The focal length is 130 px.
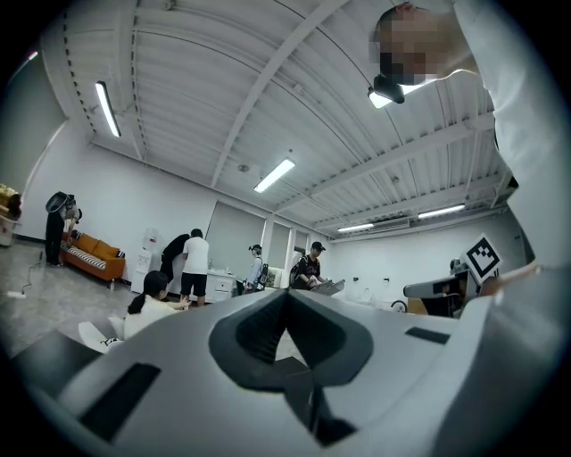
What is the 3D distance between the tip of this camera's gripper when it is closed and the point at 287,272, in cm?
415.7

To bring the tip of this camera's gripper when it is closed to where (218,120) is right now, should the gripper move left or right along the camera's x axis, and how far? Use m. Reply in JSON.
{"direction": "left", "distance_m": 0.952}

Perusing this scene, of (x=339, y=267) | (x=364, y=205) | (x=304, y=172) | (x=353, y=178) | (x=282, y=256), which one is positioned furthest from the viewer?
(x=339, y=267)

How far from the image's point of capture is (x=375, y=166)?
172.3 cm

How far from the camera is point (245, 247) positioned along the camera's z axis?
11.549ft

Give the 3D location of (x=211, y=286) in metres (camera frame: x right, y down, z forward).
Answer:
(-1.407, 1.194, 2.320)

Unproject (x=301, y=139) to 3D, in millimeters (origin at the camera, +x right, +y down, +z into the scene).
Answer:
(248, -1257, 1762)

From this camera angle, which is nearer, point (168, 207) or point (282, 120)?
point (282, 120)

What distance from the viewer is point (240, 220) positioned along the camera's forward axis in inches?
140.07

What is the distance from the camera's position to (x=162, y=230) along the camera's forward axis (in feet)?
7.57

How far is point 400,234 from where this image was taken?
10.938 ft

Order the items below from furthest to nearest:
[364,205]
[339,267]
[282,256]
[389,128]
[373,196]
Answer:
1. [339,267]
2. [282,256]
3. [364,205]
4. [373,196]
5. [389,128]

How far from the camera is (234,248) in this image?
3.33 meters

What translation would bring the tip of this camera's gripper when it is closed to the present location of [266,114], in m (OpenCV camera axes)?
(-0.237, -1.492, 1.336)

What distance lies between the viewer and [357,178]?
2033 mm

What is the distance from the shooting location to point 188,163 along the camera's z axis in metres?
2.47

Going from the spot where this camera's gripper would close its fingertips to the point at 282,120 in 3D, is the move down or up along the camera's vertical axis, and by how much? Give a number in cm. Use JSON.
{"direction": "up", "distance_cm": 143.6}

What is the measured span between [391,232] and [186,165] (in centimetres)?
569.6

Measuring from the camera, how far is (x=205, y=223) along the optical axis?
2.95 meters

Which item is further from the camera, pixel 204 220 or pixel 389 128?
pixel 204 220

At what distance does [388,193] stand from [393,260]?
2.17 metres

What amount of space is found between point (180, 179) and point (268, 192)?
218.9cm

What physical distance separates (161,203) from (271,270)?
10.973 ft

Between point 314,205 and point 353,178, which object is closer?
point 353,178

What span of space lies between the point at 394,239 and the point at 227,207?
16.306ft

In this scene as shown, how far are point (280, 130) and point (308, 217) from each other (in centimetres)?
299.6

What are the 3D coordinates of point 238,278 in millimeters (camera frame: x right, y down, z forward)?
(-1165, 1343, 3243)
